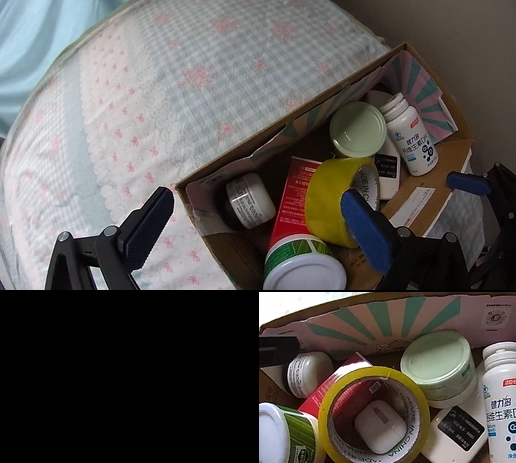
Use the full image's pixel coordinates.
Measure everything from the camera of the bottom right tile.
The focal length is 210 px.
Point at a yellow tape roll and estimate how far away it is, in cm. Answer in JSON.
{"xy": [371, 420], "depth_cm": 19.8}
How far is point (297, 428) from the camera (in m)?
0.145
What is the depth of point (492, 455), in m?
0.152
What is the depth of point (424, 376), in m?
0.171
